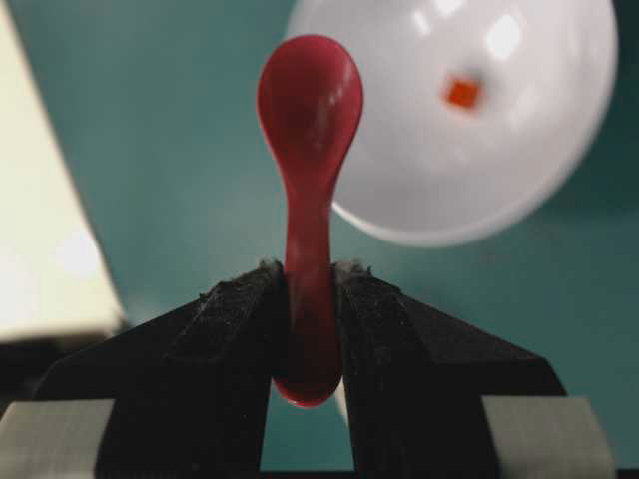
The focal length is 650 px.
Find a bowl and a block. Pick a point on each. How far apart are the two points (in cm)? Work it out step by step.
Bowl: at (498, 171), depth ≈ 28.9 cm
Block: at (463, 92), depth ≈ 30.5 cm
Gap across the image ≈ 4.1 cm
Depth gap = 30.5 − 28.9 = 1.6 cm
Total distance = √(gap across the image² + depth gap²) = √(4.1² + 1.6²) = 4.4 cm
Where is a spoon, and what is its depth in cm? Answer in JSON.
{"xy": [308, 129], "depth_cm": 16.8}
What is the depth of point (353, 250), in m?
0.384
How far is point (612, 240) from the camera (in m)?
0.294
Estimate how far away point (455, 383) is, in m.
0.079
